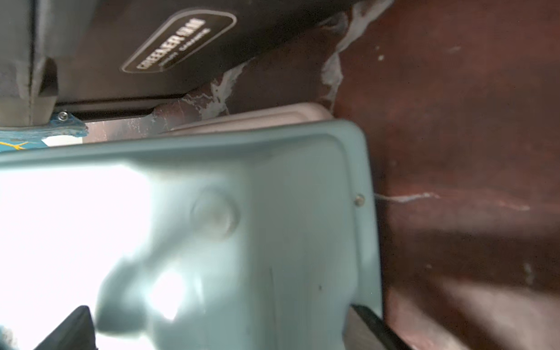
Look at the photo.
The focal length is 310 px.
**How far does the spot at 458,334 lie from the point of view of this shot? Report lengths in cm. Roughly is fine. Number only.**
11

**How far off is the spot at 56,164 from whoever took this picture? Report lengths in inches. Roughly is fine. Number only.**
3

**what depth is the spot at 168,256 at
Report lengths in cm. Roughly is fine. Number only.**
8

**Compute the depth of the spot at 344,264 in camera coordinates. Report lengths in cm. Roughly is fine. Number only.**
10

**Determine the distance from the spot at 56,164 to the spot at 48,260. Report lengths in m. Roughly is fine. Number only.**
0.03

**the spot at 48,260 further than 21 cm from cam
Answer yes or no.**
No

